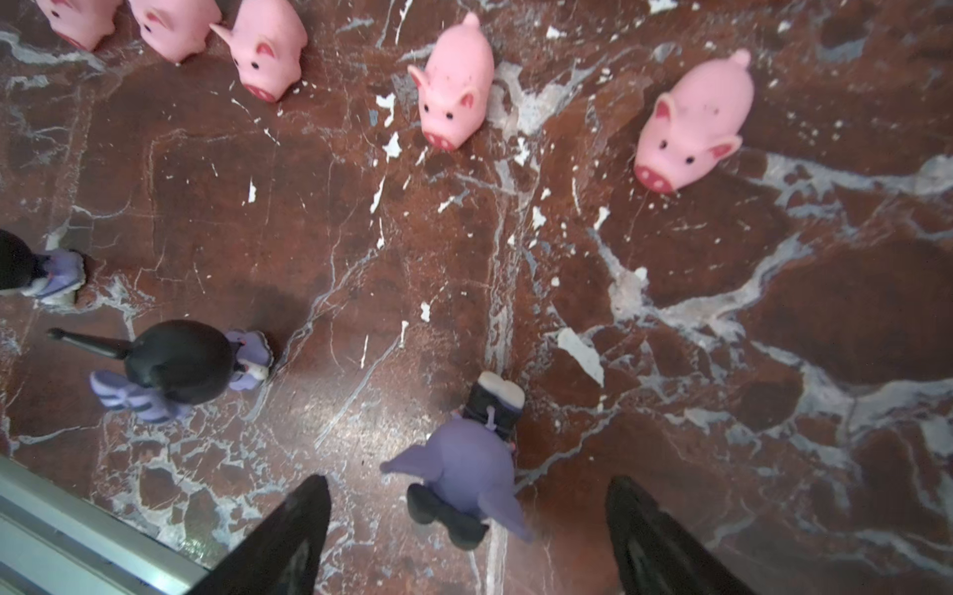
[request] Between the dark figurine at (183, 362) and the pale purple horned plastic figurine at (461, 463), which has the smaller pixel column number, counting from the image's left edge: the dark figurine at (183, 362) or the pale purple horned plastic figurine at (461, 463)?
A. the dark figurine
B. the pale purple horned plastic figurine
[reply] A
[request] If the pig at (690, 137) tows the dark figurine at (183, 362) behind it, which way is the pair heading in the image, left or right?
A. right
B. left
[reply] A
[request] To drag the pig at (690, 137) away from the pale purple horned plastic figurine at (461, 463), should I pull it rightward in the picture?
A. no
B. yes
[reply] B
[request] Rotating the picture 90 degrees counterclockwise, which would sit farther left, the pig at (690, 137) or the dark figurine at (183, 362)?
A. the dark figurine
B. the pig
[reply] B
